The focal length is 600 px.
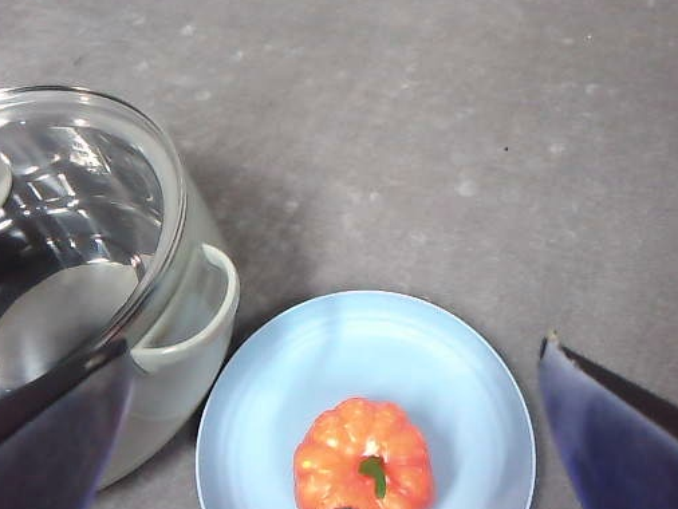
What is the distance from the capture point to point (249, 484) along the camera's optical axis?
37.3 cm

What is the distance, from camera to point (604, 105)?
0.532 metres

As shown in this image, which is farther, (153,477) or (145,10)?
(145,10)

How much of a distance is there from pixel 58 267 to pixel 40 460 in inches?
15.51

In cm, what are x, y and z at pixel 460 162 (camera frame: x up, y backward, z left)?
(7.8, -51.1, -10.3)

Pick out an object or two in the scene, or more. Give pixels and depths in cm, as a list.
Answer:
- plate [300, 375]: 41.3 cm
- pumpkin [365, 461]: 32.0 cm

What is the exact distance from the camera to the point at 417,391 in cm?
39.9

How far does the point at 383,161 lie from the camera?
521 millimetres

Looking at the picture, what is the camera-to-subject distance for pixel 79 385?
10.4 centimetres

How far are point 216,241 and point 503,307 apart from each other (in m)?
0.207

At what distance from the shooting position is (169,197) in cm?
33.9

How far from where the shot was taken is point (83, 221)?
0.446 metres

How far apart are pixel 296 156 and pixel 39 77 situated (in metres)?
0.310

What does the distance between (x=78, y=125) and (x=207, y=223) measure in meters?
0.121

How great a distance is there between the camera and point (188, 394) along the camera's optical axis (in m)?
0.364

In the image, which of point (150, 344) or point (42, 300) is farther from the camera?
point (42, 300)

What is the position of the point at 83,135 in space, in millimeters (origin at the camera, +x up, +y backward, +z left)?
(79, -401, 170)

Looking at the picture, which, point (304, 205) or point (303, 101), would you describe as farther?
point (303, 101)
